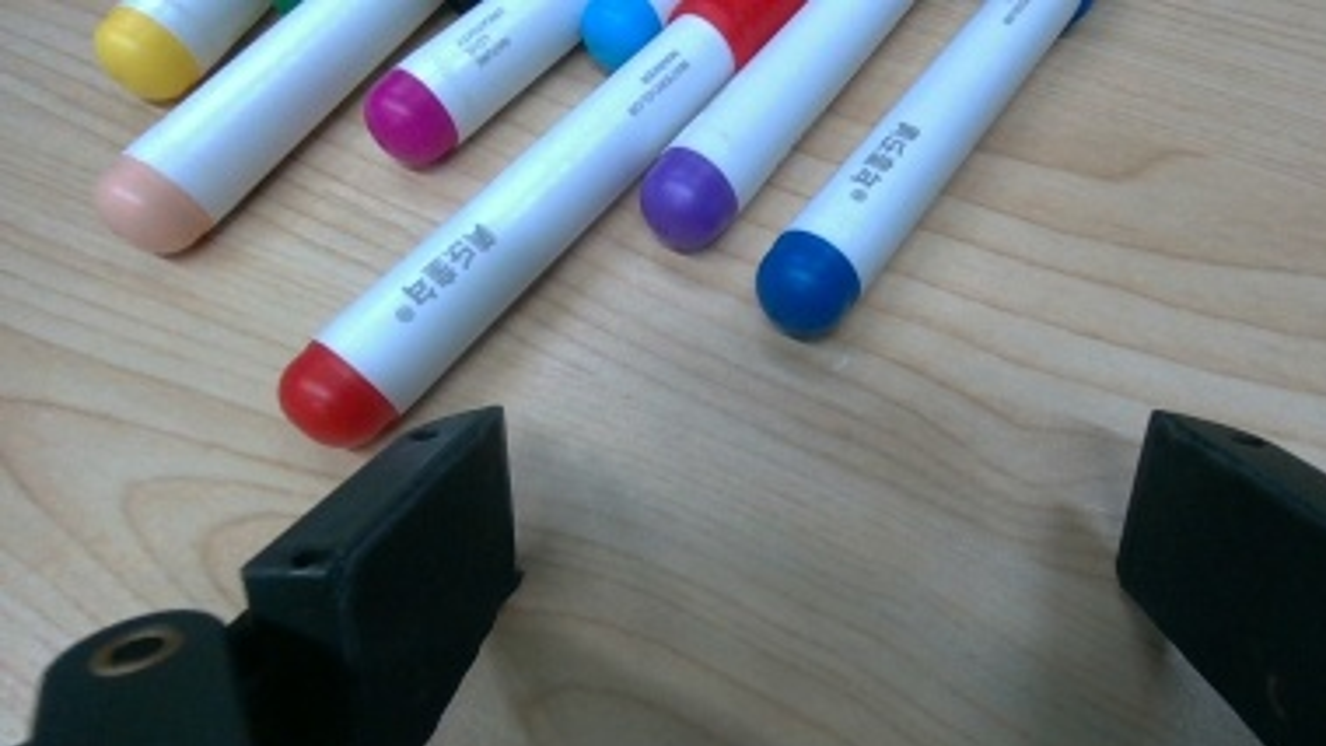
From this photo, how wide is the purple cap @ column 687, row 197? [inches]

0.5 inches

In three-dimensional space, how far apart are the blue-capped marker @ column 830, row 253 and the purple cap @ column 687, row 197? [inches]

1.0 inches

